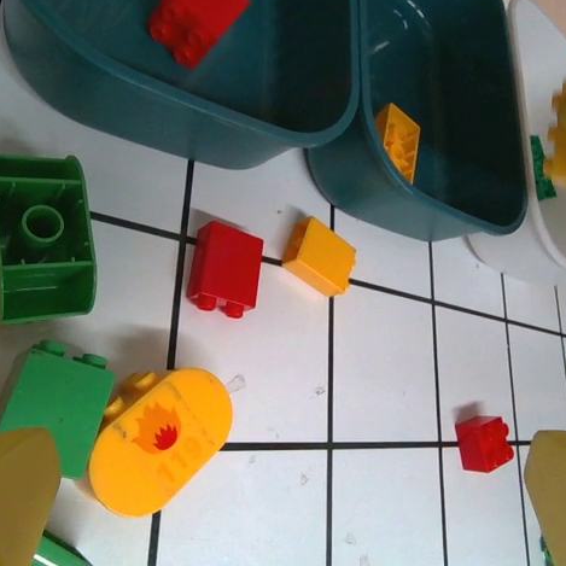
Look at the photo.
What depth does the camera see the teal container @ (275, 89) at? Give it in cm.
approximately 28.7 cm
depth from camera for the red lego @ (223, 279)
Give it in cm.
approximately 23.3 cm
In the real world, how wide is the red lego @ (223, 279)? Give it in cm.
approximately 3.4 cm
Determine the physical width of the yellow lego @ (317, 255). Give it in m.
approximately 0.042 m
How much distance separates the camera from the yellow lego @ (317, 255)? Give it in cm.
approximately 27.4 cm
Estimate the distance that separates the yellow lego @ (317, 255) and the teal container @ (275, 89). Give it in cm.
approximately 10.4 cm
